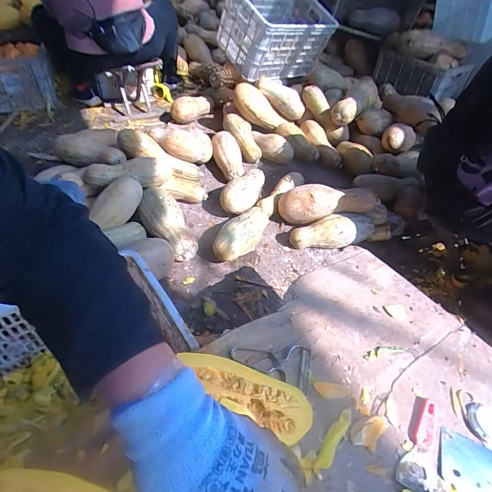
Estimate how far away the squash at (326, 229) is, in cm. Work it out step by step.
Opposite edges: (289, 234), (374, 229)
Actual size ≈ 31.4 cm
Size in the image = √((374 − 289)² + (234 − 229)²) = 85 px
Focal length ≈ 330 px
Depth = focal length × actual size ÷ size in the image = 330 × 31.4 ÷ 85 = 121.9 cm
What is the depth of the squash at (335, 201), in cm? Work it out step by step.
Opposite edges: (277, 210), (372, 192)
Actual size ≈ 36.9 cm
Size in the image = √((372 − 277)² + (210 − 192)²) = 97 px
Depth = focal length × actual size ÷ size in the image = 330 × 36.9 ÷ 97 = 125.5 cm
